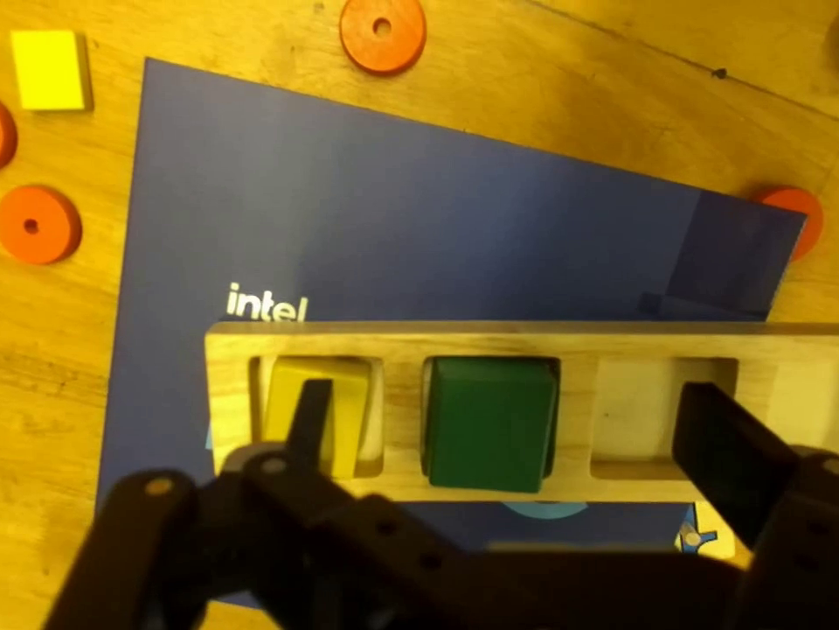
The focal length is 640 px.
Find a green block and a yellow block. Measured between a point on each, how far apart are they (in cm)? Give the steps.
Green block: pixel (491, 425), depth: about 17.6 cm
Yellow block: pixel (353, 395), depth: about 18.2 cm
Difference in the image plane: about 3.9 cm
Depth difference = 18.2 - 17.6 = 0.6 cm
Distance = sqrt(difference in the image plane^2 + depth difference^2) = sqrt(3.9^2 + 0.6^2) = 3.9 cm
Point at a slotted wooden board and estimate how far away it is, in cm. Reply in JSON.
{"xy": [403, 412], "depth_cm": 18.9}
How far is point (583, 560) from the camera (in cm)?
9.4
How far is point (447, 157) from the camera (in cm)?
18.0
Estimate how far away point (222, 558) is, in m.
0.11
